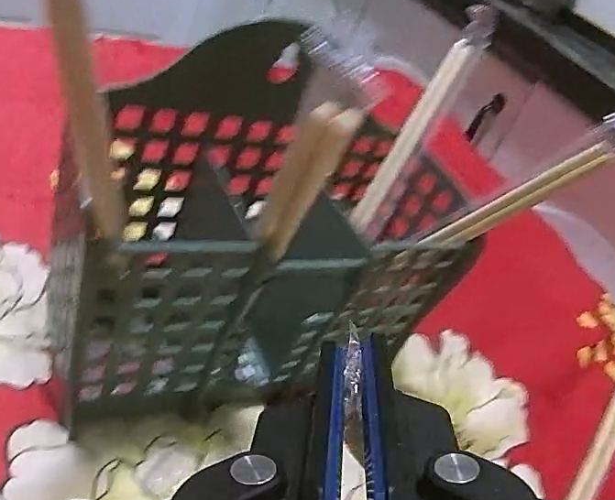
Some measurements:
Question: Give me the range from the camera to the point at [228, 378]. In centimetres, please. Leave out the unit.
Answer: 24.8

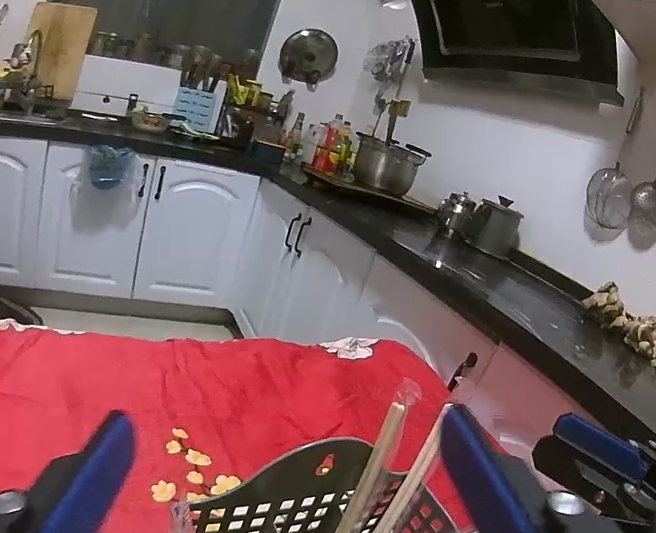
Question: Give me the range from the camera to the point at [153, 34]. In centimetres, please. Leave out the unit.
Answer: 177.9

